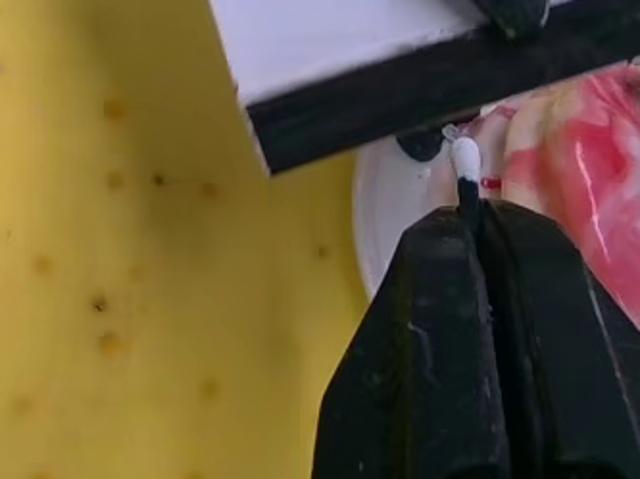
<question>Estimate the camera's range to the match near (466, 166). Answer in a sentence.</question>
<answer>It's about 0.113 meters away.</answer>
<question>What's the distance to the spot at pixel (467, 179) from the camera position? Tell me briefly.</question>
<answer>Somewhere near 0.109 meters.</answer>
<question>Which object lies further away from the lens, the spot at pixel (50, 291) or the spot at pixel (433, 120)? Answer in a sentence.</question>
<answer>The spot at pixel (50, 291) lies farther out.</answer>
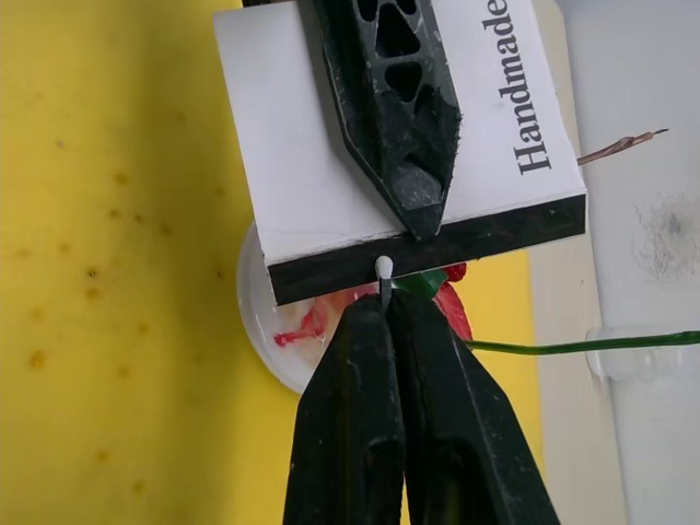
<question>Estimate the camera's range to the spot at pixel (150, 126). Answer in a sentence.</question>
<answer>It's about 0.202 meters away.</answer>
<question>What's the distance to the matchbox near (329, 186) from the camera position? Tell me briefly.</question>
<answer>Somewhere near 0.106 meters.</answer>
<question>Which object lies further away from the lens, the spot at pixel (311, 127) or the spot at pixel (661, 279)? Answer in a sentence.</question>
<answer>The spot at pixel (661, 279) lies farther out.</answer>
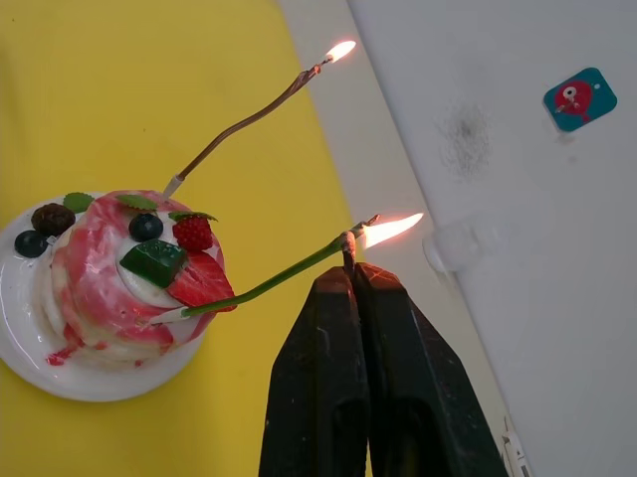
<question>Estimate the camera's range to the cake near (123, 269). Answer in a sentence.</question>
<answer>It's about 0.174 meters away.</answer>
<question>What's the distance to the spot at pixel (477, 147) from the camera position? Tell me briefly.</question>
<answer>Somewhere near 0.643 meters.</answer>
<question>Which object lies further away from the lens, the match near (349, 252) or the spot at pixel (32, 146)? Answer in a sentence.</question>
<answer>The spot at pixel (32, 146) lies farther out.</answer>
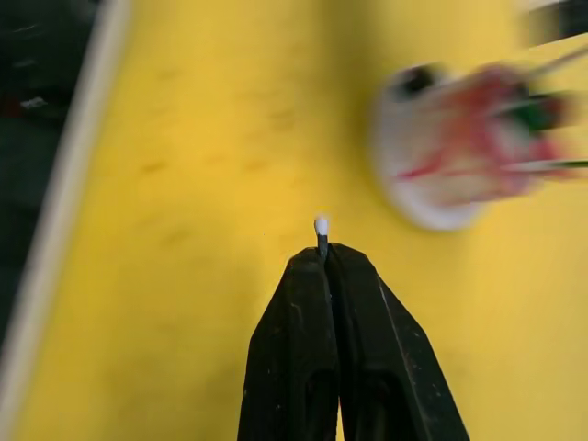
<question>Estimate the camera's range to the match near (322, 228). Answer in a sentence.</question>
<answer>It's about 0.104 meters away.</answer>
<question>What's the distance to the spot at pixel (356, 333) from the camera position? Tell me briefly.</question>
<answer>Somewhere near 0.064 meters.</answer>
<question>Which object lies further away from the lens, the spot at pixel (321, 267) or the spot at pixel (326, 77)? Answer in a sentence.</question>
<answer>The spot at pixel (326, 77) lies farther out.</answer>
